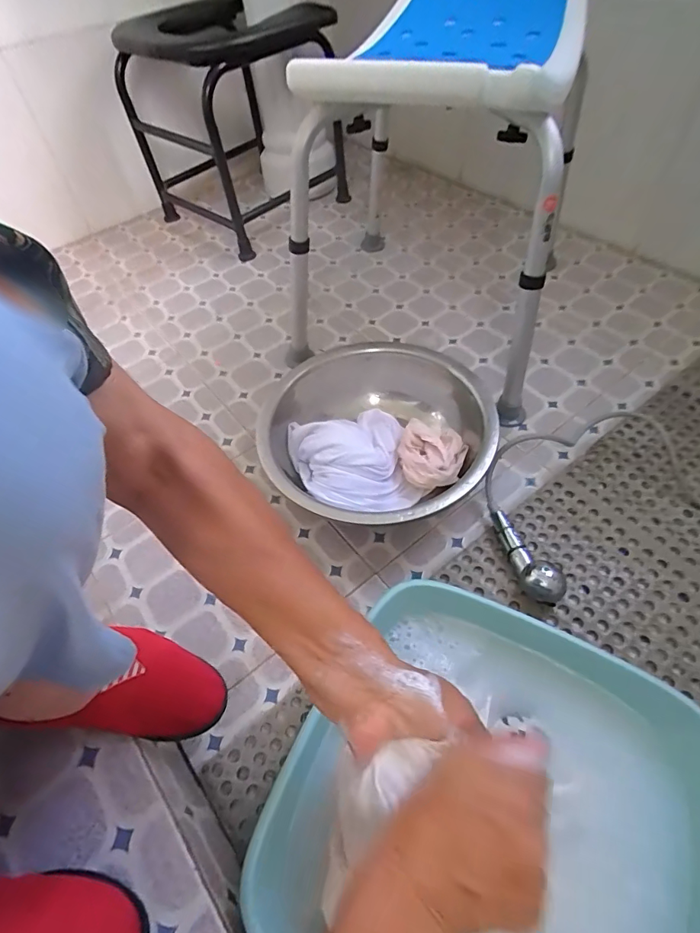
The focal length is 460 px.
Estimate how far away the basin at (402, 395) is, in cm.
67.7
